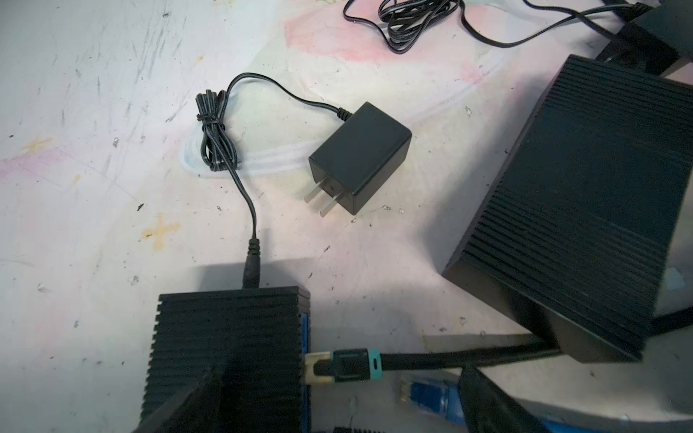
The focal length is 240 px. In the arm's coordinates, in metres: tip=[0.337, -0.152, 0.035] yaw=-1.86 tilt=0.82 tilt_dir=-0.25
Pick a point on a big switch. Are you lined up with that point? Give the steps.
Big switch: pixel (585, 209)
Where the gripper would land if lowered vertically: (335, 373)
Gap right in the picture ≈ 0.111 m
Gap up in the picture ≈ 0.062 m
Picture right, in the arm's axes = (cos(yaw), sin(yaw)) = (cos(-1.86), sin(-1.86)) = (-0.285, -0.958)
Picture up, in the arm's axes = (-sin(yaw), cos(yaw)) = (0.958, -0.285)
Move = gap right × picture right + gap up × picture up = 0.111 × (-0.285, -0.958) + 0.062 × (0.958, -0.285) = (0.028, -0.124) m
Target = tip + move = (0.337, -0.152) + (0.028, -0.124) = (0.365, -0.276) m
Length of the move = √(0.028² + (-0.124)²) = 0.127 m
Lined up (within 0.02 m)? 0.127 ≥ 0.02, so no
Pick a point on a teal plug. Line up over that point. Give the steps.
Teal plug: pixel (348, 365)
Where the gripper would land if lowered vertically: (335, 373)
Gap right in the picture ≈ 0.005 m
Gap up in the picture ≈ 0.003 m
Picture right, in the arm's axes = (cos(yaw), sin(yaw)) = (cos(-1.86), sin(-1.86)) = (-0.285, -0.958)
Picture up, in the arm's axes = (-sin(yaw), cos(yaw)) = (0.958, -0.285)
Move = gap right × picture right + gap up × picture up = 0.005 × (-0.285, -0.958) + 0.003 × (0.958, -0.285) = (0.001, -0.006) m
Target = tip + move = (0.337, -0.152) + (0.001, -0.006) = (0.338, -0.158) m
Length of the move = √(0.001² + (-0.006)²) = 0.006 m
Already lined up (within 0.02 m)? 0.006 < 0.02, so yes
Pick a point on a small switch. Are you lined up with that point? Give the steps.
Small switch: pixel (228, 329)
Where the gripper would land if lowered vertically: (335, 373)
Gap right in the picture ≈ -0.046 m
Gap up in the picture ≈ 0.018 m
Picture right, in the arm's axes = (cos(yaw), sin(yaw)) = (cos(-1.86), sin(-1.86)) = (-0.285, -0.958)
Picture up, in the arm's axes = (-sin(yaw), cos(yaw)) = (0.958, -0.285)
Move = gap right × picture right + gap up × picture up = -0.046 × (-0.285, -0.958) + 0.018 × (0.958, -0.285) = (0.030, 0.039) m
Target = tip + move = (0.337, -0.152) + (0.030, 0.039) = (0.367, -0.113) m
Length of the move = √(0.030² + 0.039²) = 0.049 m
Lined up (within 0.02 m)? 0.049 ≥ 0.02, so no
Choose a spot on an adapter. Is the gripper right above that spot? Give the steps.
Adapter: pixel (360, 157)
Where the gripper would land if lowered vertically: (335, 373)
Gap right in the picture ≈ 0.014 m
Gap up in the picture ≈ 0.097 m
Picture right, in the arm's axes = (cos(yaw), sin(yaw)) = (cos(-1.86), sin(-1.86)) = (-0.285, -0.958)
Picture up, in the arm's axes = (-sin(yaw), cos(yaw)) = (0.958, -0.285)
Move = gap right × picture right + gap up × picture up = 0.014 × (-0.285, -0.958) + 0.097 × (0.958, -0.285) = (0.089, -0.041) m
Target = tip + move = (0.337, -0.152) + (0.089, -0.041) = (0.426, -0.193) m
Length of the move = √(0.089² + (-0.041)²) = 0.098 m
Lined up (within 0.02 m)? 0.098 ≥ 0.02, so no
